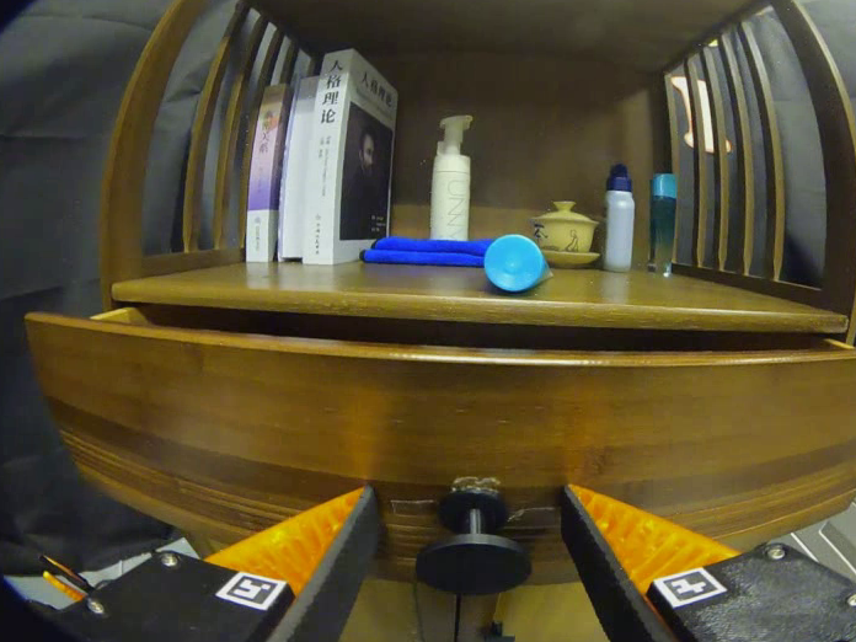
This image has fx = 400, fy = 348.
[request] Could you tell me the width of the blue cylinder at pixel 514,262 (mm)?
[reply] Around 31 mm, I'd say.
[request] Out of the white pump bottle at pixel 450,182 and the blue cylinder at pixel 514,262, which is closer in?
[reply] I'd say the blue cylinder.
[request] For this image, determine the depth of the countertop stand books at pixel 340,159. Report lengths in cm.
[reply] Around 34.3 cm.
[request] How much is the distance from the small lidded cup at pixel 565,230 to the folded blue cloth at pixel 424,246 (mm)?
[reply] My estimate is 148 mm.
